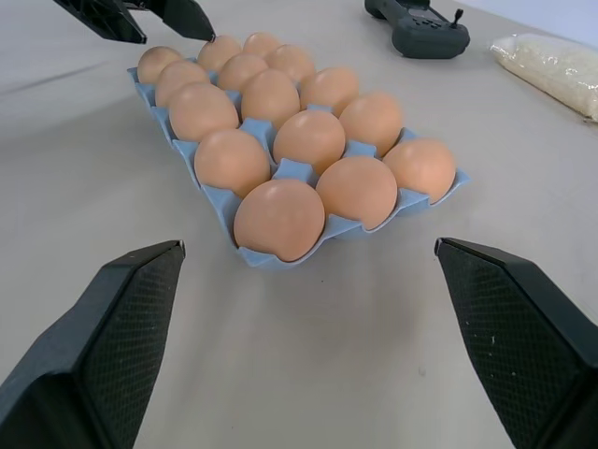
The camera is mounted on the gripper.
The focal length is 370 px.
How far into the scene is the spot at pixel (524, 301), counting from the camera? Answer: 6.4 centimetres.
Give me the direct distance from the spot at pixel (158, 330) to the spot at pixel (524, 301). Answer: 6.8 centimetres.
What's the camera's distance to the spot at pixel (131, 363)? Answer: 6.3 centimetres.
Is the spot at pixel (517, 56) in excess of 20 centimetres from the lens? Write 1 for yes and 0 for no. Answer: 1
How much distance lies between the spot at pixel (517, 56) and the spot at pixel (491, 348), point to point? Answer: 29.6 centimetres.
